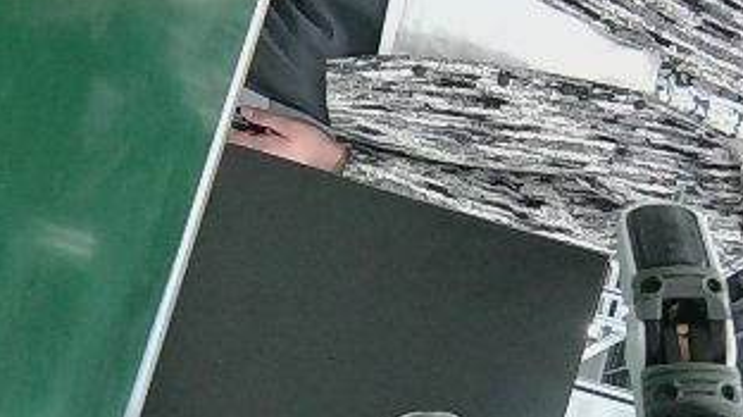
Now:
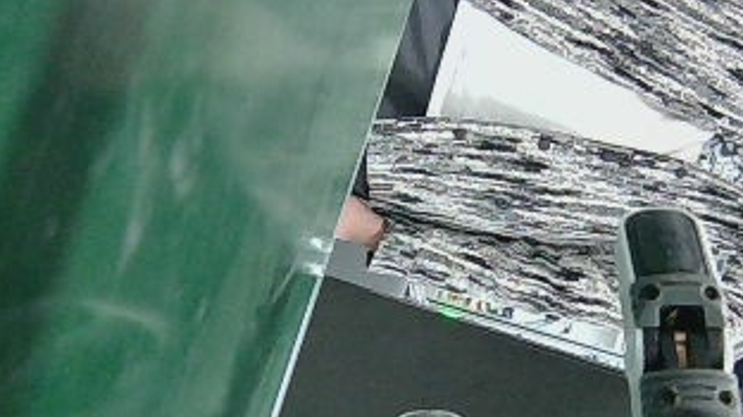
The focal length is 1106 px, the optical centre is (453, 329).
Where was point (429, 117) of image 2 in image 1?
[387, 53]
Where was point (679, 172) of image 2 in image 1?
[638, 105]
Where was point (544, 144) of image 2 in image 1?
[503, 79]
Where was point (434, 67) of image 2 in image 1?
out of view
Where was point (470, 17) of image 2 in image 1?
out of view
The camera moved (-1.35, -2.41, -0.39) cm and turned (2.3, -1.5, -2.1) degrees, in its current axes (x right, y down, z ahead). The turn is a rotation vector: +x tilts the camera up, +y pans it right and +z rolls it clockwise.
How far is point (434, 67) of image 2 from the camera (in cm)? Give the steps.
In image 1: out of view, so can't triangulate
Depth: about 138.1 cm
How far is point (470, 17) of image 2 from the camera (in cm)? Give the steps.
In image 1: out of view, so can't triangulate
Depth: about 137.5 cm
